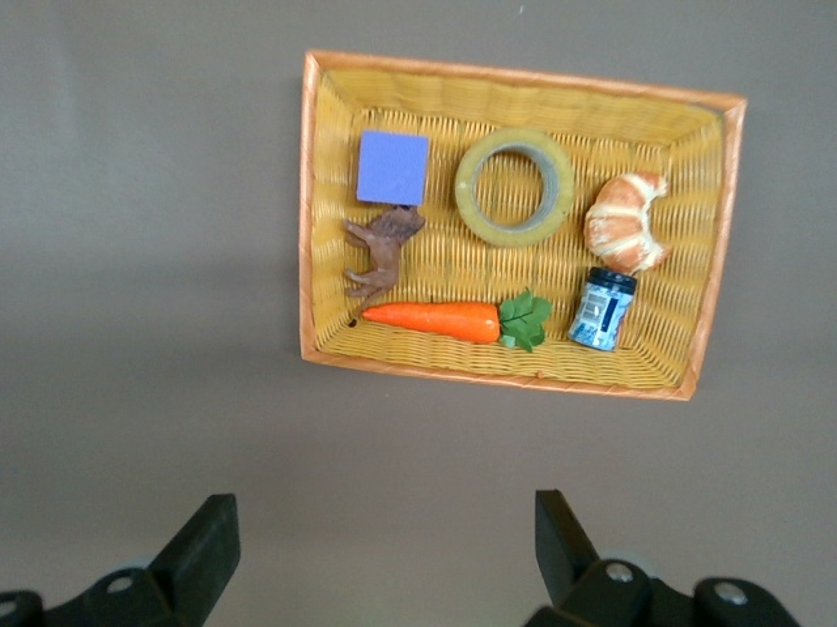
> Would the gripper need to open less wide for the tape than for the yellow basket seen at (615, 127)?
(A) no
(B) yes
B
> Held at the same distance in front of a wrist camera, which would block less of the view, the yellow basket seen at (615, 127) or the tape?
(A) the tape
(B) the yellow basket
A
